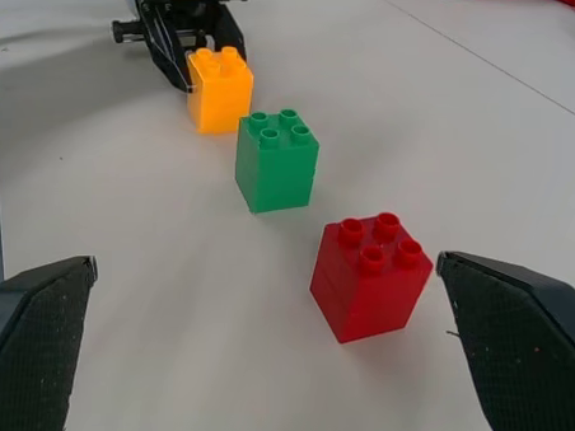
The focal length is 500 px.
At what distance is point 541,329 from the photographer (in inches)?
2.93

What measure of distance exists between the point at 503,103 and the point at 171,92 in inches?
9.58

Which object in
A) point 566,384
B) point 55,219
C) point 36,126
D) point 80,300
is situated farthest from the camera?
point 36,126

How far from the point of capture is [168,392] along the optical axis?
0.17 m

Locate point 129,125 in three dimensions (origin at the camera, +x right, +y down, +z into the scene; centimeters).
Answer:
(-9.7, -5.6, 30.2)

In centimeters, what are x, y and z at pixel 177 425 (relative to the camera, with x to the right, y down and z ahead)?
(-3.7, 7.0, 16.2)

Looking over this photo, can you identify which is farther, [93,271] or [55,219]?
[55,219]

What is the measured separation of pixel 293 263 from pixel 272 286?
0.057 feet

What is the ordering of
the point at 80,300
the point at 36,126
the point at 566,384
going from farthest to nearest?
the point at 36,126 → the point at 80,300 → the point at 566,384

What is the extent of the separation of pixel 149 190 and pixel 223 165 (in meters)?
0.05

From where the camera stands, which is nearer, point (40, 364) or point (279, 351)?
point (40, 364)

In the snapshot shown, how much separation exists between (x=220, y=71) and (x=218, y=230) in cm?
10.6

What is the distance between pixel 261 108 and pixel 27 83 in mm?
159

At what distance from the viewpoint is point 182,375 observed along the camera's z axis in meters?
0.18

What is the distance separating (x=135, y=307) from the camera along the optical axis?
0.20m

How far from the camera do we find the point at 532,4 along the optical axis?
0.61 metres

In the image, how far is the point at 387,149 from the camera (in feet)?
1.03

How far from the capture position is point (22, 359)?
0.07 meters

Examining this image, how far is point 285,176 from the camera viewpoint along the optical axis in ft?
0.81

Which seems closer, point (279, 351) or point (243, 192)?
point (279, 351)

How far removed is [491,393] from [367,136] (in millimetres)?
249

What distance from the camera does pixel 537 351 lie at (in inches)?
2.95

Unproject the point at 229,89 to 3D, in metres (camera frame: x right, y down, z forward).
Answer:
(-0.035, -0.074, 0.295)
